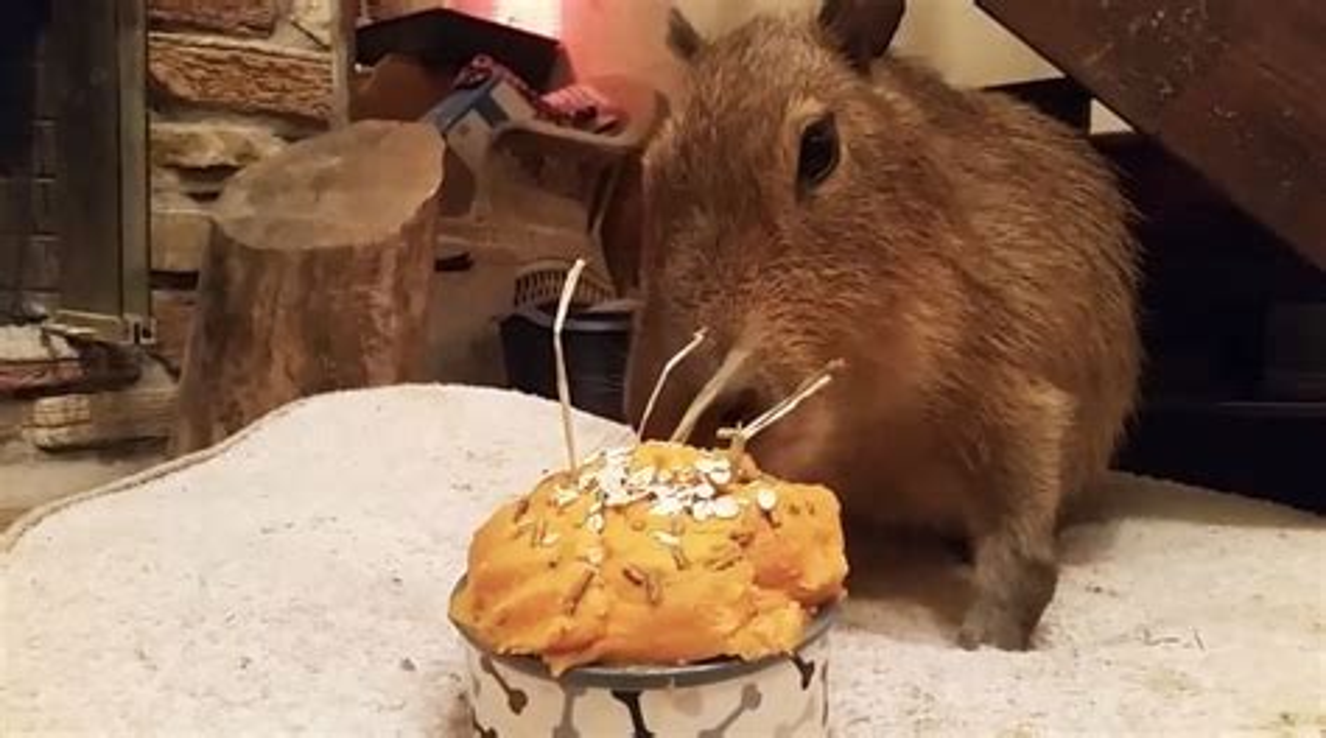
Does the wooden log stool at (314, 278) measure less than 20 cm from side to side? No.
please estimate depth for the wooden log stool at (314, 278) 284.5 cm.
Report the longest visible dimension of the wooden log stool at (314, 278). 43.0 cm.
